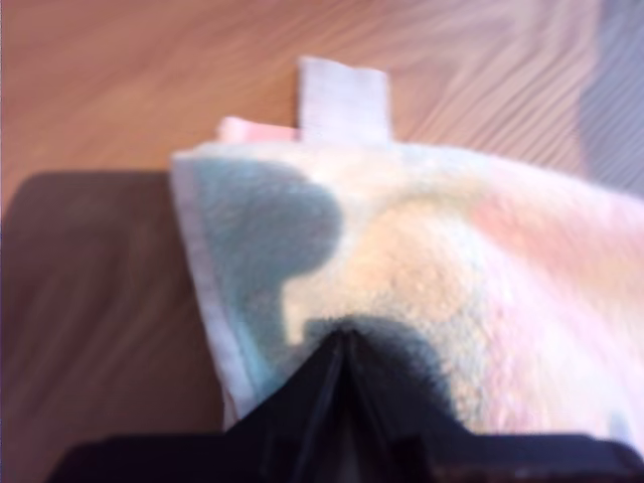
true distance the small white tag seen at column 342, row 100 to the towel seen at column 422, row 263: 6.2cm
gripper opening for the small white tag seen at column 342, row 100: 3.2cm
